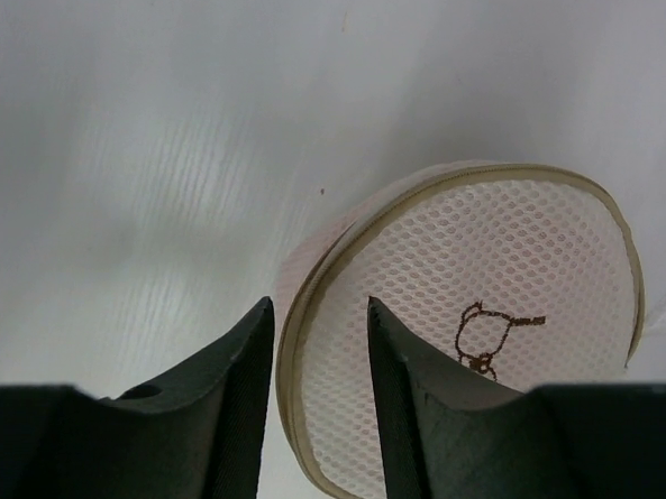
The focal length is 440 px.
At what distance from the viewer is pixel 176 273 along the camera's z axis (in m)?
0.264

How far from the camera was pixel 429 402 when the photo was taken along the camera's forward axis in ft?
0.228

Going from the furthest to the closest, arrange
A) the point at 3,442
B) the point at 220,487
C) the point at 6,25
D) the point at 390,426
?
the point at 6,25, the point at 390,426, the point at 220,487, the point at 3,442

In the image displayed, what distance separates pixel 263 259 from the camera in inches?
10.43

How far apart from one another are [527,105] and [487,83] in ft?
0.090

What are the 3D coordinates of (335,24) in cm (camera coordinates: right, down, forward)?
(0.1, -12.8, 24.7)

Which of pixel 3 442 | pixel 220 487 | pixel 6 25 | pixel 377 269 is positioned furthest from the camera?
pixel 6 25

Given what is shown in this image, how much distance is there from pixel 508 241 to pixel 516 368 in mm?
53

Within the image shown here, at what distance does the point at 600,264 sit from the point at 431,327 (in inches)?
2.92

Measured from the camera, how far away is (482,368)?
0.174 m

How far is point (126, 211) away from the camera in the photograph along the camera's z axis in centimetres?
25.6

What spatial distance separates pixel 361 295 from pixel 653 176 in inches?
8.86

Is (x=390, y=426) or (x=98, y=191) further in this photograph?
(x=98, y=191)

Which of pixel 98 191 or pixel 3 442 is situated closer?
pixel 3 442

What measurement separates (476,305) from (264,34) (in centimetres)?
18.8

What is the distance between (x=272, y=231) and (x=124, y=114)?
108 millimetres

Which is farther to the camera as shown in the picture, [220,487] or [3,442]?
[220,487]

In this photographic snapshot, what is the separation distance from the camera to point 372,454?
0.569 feet

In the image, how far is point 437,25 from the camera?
250mm

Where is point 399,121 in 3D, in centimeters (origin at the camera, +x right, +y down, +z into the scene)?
(3.9, -7.5, 25.7)

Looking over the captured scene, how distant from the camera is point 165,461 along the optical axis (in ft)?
0.175

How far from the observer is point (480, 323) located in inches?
6.71

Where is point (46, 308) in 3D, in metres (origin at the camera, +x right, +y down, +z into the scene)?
(-0.175, 0.036, 0.263)
